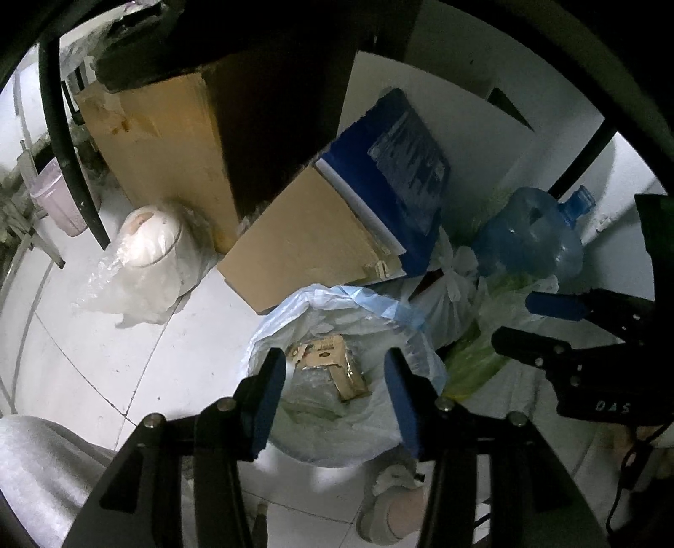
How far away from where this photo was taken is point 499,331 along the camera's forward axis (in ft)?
0.44

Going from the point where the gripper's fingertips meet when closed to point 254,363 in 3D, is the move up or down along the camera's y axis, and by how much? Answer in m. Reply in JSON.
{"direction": "down", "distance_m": 0.060}

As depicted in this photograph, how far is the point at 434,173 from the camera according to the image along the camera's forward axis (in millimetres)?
350

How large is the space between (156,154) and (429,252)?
50.2 centimetres

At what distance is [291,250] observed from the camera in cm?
33.7

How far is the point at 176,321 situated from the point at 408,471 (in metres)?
0.62

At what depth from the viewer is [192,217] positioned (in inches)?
20.11

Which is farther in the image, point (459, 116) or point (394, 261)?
point (459, 116)

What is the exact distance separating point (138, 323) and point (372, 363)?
0.57 metres

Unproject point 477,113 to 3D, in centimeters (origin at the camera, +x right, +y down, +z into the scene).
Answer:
(25.0, -30.1, 31.8)

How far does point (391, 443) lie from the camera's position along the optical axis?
0.895ft

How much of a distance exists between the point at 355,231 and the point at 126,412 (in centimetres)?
65.8

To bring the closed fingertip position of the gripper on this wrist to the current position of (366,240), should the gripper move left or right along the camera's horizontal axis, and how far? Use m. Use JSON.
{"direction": "right", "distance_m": 0.034}

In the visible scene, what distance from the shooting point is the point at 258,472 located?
0.44 metres

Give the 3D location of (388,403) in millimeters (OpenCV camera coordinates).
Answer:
(77, 160, 329)

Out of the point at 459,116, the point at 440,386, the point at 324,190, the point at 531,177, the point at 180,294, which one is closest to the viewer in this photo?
the point at 324,190

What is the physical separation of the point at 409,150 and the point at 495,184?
11.10 inches

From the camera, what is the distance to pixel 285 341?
1.268 ft

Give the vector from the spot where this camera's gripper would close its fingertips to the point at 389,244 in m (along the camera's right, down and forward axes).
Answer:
(0.062, -0.082, 0.144)

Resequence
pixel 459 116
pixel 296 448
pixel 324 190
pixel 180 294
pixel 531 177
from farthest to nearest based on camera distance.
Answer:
pixel 180 294 → pixel 531 177 → pixel 459 116 → pixel 296 448 → pixel 324 190

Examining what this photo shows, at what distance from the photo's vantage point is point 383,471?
420 millimetres

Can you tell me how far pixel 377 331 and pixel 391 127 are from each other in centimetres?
27.9

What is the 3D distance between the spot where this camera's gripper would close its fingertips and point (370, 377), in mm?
315

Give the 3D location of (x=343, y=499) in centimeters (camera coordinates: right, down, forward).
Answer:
(2.3, 47.2, 43.5)

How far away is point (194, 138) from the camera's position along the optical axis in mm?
312

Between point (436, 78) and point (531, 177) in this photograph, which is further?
point (531, 177)

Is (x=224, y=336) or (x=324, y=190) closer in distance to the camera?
(x=324, y=190)
